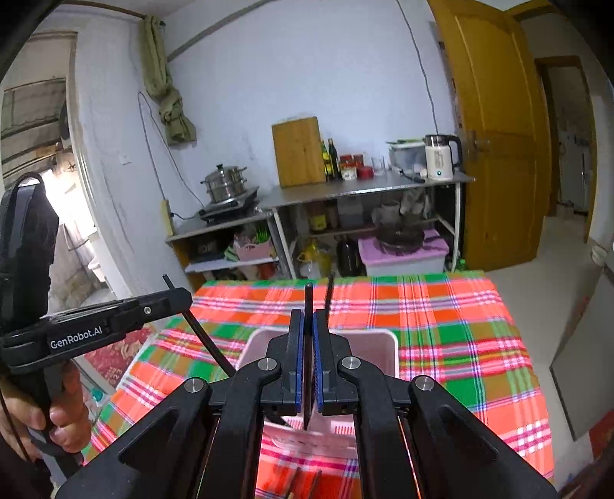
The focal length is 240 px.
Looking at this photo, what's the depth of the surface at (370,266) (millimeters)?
1309 millimeters

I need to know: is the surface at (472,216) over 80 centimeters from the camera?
yes

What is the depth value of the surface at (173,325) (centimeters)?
50.3 centimeters

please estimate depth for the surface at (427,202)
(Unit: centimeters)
140.7 centimeters

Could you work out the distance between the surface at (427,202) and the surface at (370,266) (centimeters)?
62.7 centimeters

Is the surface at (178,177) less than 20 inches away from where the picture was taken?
no

